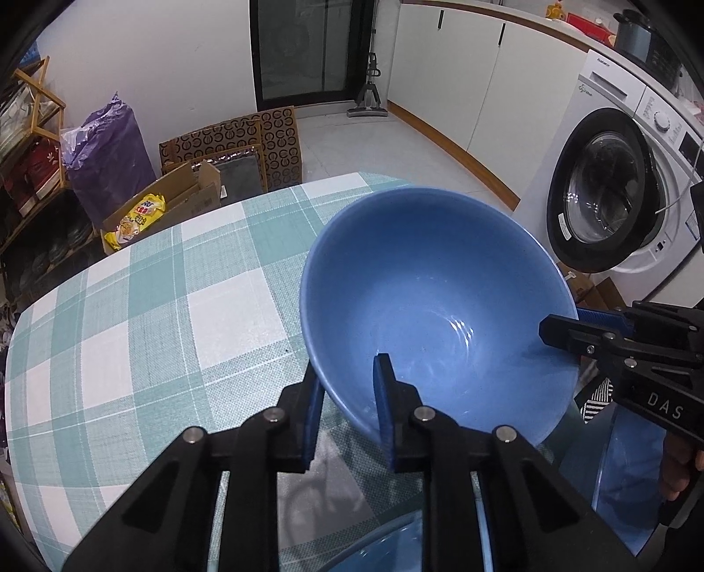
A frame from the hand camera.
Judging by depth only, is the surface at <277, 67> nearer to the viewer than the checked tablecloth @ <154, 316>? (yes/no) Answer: no
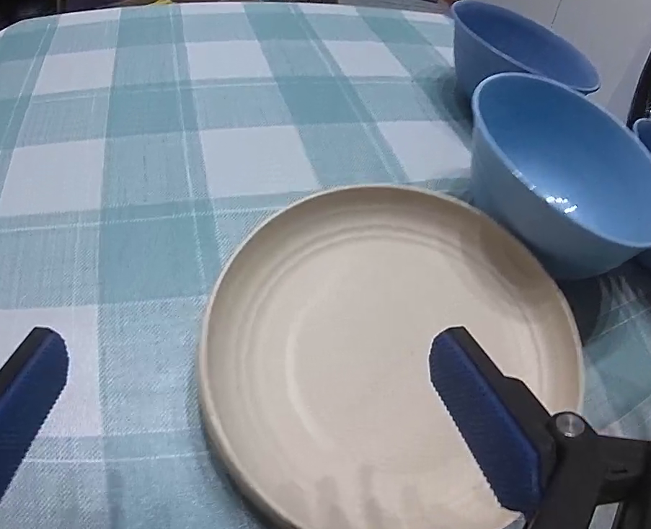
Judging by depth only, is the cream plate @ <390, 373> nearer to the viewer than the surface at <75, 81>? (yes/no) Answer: yes
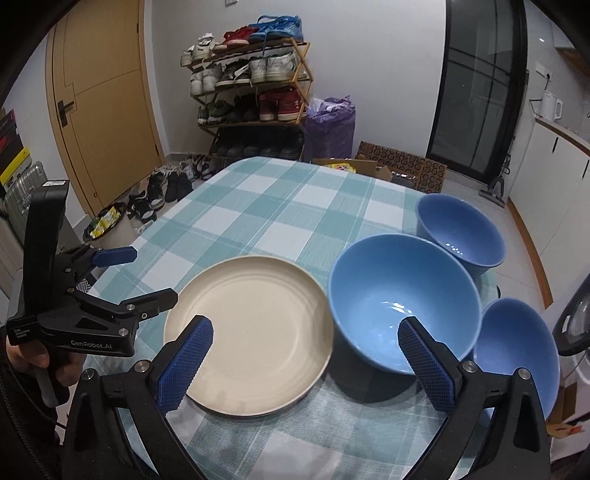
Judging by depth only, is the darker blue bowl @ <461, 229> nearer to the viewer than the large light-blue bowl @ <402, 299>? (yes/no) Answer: no
